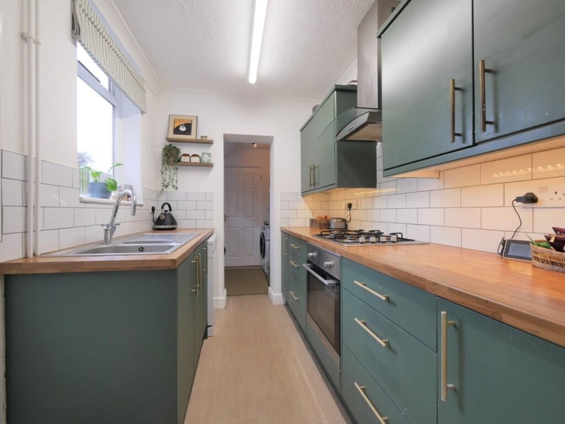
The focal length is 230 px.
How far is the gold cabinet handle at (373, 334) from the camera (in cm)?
91.3
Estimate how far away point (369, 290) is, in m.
0.91
